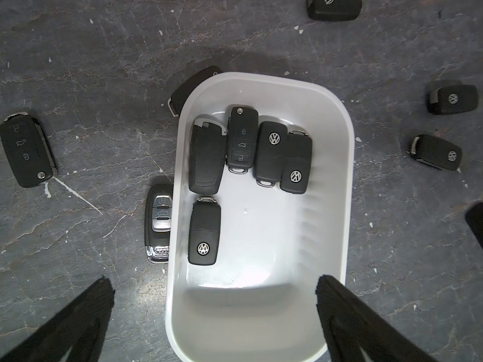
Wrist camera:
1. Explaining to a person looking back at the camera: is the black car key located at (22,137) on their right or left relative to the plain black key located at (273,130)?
Right.
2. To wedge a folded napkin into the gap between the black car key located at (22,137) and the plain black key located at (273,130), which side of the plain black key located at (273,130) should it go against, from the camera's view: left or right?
Left.
